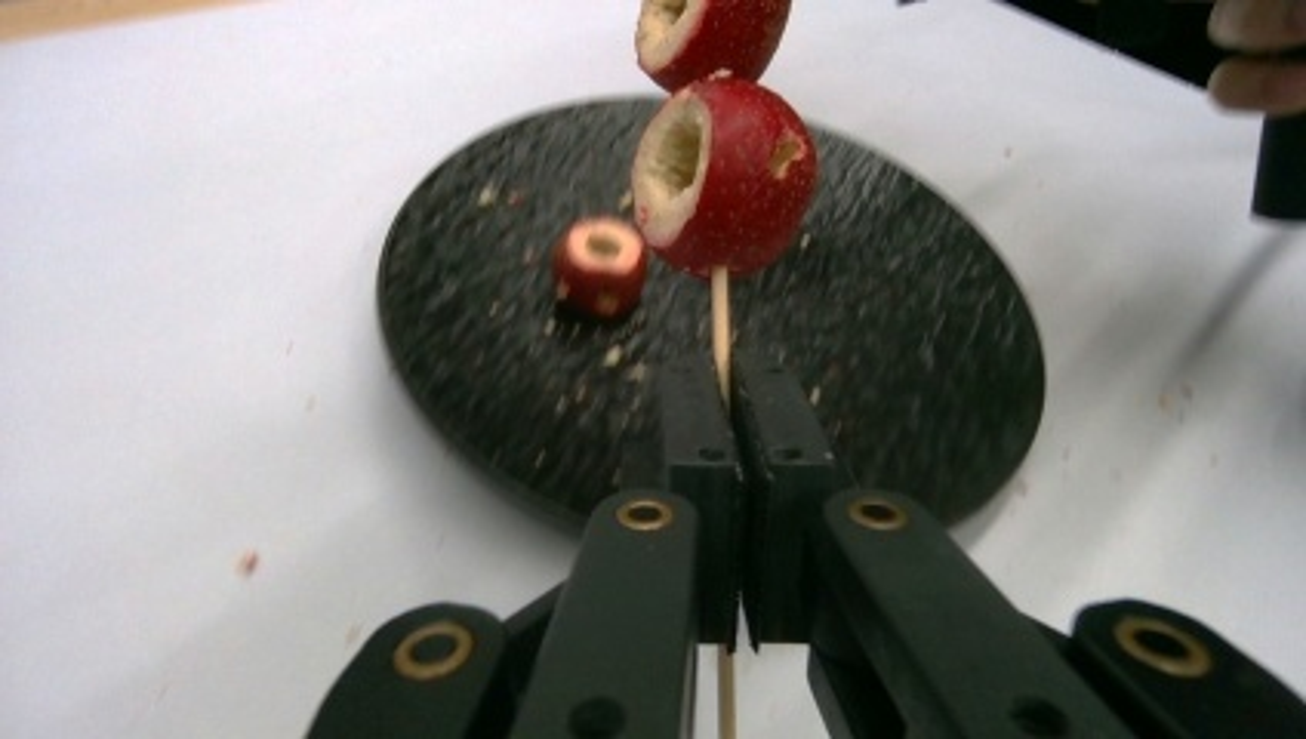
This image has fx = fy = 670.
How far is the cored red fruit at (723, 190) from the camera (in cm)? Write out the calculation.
Real span: about 2.4 cm
Opposite edges: (723, 78), (723, 266)
Span in the image = 266 - 78 = 188 px
Depth = focal length * real span / span in the image = 670 * 2.4 / 188 = 8.6 cm
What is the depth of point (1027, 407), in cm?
19.2
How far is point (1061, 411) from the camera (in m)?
0.224
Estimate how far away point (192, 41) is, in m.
0.307
